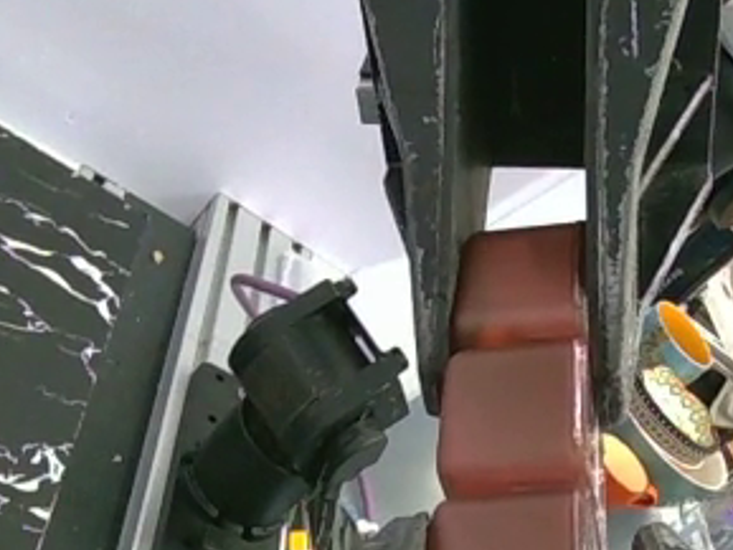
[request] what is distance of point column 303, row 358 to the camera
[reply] 495 mm
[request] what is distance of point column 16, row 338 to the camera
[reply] 584 mm
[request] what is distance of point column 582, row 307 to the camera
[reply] 161 mm
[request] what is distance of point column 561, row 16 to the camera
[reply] 203 mm
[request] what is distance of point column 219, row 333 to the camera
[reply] 698 mm
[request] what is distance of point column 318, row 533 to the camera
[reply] 611 mm
